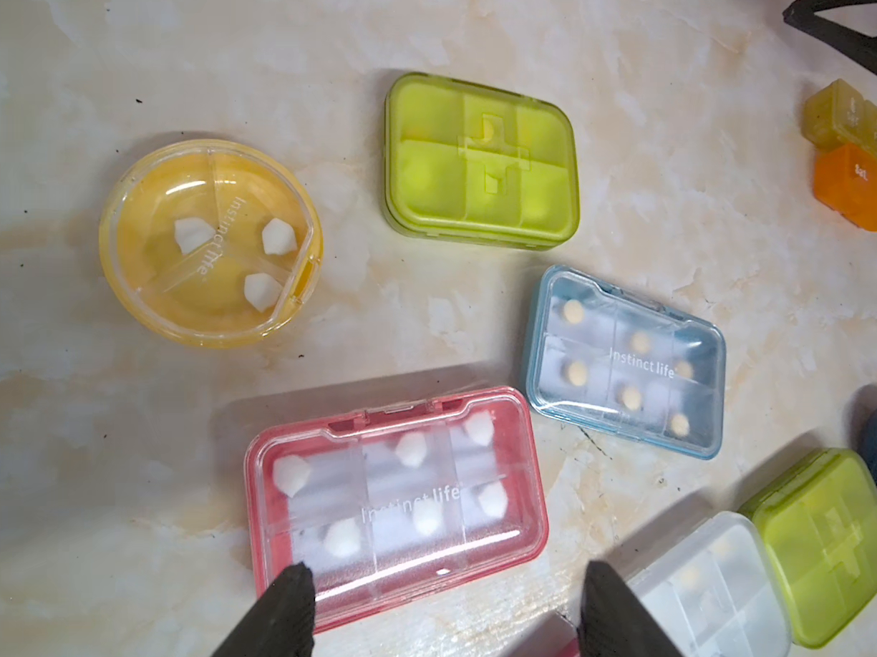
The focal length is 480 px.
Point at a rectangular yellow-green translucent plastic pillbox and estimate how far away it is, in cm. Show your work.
Position in the image: (481, 174)
Edges: (473, 241), (491, 88)
Apparent size = √((491 - 473)² + (241 - 88)²) = 154 px
Actual size ≈ 7.1 cm
Distance from the camera = focal length · actual size / apparent size = 480 · 7.1 / 154 = 22.1 cm
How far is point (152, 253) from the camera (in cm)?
17.4
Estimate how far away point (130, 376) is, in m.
0.174
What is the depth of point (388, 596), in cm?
17.4
